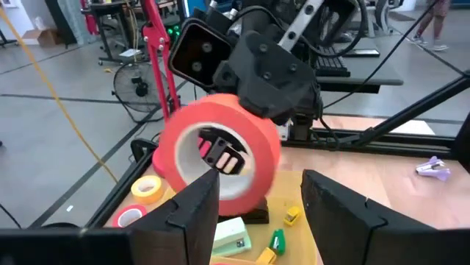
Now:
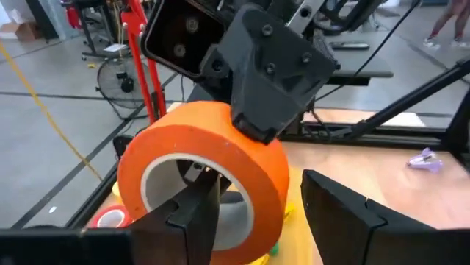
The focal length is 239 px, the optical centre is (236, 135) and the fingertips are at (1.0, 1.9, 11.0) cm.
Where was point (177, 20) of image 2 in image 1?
[195, 44]
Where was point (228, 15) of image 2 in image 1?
[233, 39]
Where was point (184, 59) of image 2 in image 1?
[200, 72]
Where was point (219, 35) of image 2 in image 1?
[227, 54]
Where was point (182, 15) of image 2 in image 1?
[199, 40]
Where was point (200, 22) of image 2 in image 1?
[213, 45]
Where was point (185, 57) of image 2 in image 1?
[201, 71]
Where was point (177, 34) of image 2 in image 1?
[195, 54]
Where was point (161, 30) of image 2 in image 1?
[183, 52]
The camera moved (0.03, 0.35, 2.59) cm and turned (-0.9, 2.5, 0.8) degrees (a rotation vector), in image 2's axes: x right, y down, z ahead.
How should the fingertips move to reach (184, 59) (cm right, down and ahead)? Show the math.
Match in image 1: (200, 72)
Lens distortion: small
Corrected for the turn = (200, 72) rotated by (0.9, -2.5, -0.8) degrees = (188, 68)
Disparity in y = 68 − 59 = 9 px, too small to triangulate
Depth by eye ≈ 16.2 cm
Right of the camera = (x − centre x) × depth ÷ focal length = (184 − 236) × 16.2 ÷ 239 = -3.5 cm
Down from the camera = (y − centre y) × depth ÷ focal length = (59 − 135) × 16.2 ÷ 239 = -5.2 cm
Offset = (right, down, depth) − fingertips = (-3.5, -5.2, 16.2) − (1.0, 1.9, 11.0) = (-4.5, -7.1, 5.2) cm
Between the fingers? no
